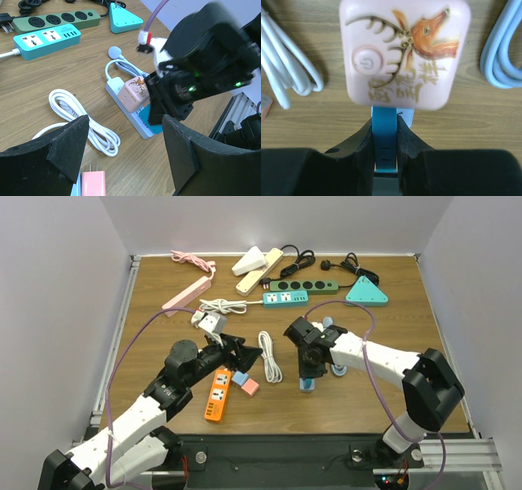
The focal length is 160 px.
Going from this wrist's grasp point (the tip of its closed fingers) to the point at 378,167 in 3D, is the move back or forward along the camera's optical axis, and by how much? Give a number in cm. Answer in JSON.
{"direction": "back", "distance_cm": 2.6}

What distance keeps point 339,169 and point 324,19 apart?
14.2cm

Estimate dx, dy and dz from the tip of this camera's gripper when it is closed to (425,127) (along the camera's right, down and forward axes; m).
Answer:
(0.049, 0.017, 0.062)

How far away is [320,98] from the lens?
194 millimetres

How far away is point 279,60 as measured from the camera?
0.454 ft

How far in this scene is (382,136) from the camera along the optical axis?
11.1cm

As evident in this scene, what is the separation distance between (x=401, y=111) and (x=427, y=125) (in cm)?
6.4

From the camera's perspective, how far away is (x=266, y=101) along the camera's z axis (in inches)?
7.40

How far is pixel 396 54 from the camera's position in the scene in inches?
2.78

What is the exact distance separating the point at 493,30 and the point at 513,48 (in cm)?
3.2

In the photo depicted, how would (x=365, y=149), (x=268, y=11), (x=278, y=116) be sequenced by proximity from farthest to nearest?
(x=278, y=116)
(x=268, y=11)
(x=365, y=149)

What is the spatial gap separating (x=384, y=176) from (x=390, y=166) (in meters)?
0.180

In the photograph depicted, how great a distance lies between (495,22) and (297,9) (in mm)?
175

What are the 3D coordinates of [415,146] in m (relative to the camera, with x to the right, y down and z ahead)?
(0.012, 0.024, 0.080)

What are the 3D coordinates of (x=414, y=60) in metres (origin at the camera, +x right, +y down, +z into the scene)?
(0.010, -0.017, 0.072)

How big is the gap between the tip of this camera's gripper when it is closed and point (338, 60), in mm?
79

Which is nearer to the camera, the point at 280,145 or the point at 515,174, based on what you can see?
the point at 515,174

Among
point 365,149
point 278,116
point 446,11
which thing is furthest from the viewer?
point 278,116

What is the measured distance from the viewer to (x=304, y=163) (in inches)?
1.37

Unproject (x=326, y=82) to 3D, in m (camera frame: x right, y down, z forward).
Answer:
(-0.074, -0.019, 0.180)

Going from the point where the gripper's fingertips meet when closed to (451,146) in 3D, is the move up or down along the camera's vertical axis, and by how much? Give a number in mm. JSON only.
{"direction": "down", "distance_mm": 49}

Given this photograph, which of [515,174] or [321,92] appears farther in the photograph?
[321,92]

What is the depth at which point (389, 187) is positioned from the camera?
0.966 ft

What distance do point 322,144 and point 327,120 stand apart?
2.02 inches

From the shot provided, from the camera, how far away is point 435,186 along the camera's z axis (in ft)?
0.107

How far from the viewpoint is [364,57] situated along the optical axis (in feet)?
0.236

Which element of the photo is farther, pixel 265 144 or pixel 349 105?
pixel 265 144
